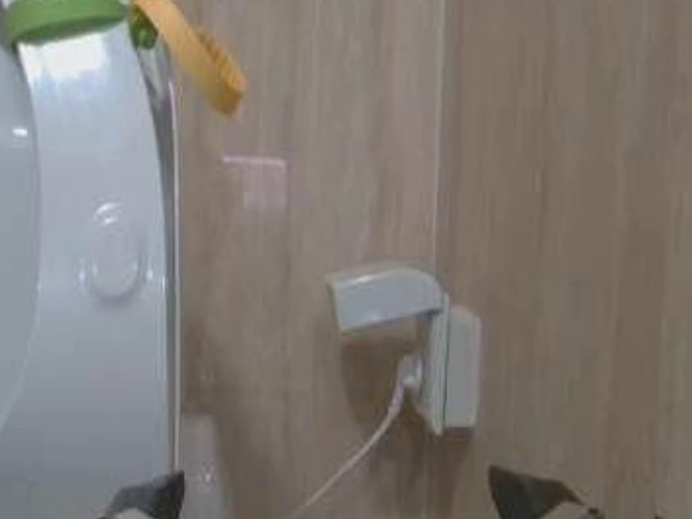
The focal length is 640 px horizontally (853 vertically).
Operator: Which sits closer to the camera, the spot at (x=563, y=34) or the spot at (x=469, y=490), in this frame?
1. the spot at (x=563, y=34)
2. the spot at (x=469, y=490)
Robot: 1
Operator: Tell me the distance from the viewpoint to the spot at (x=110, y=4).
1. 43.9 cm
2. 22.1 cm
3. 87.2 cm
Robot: 1
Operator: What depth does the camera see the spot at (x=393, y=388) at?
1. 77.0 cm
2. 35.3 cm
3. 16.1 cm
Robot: 1
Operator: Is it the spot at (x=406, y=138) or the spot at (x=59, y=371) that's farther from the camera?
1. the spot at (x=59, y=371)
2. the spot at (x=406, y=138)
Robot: 2
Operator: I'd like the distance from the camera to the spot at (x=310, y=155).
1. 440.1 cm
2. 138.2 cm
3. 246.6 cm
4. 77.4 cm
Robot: 4
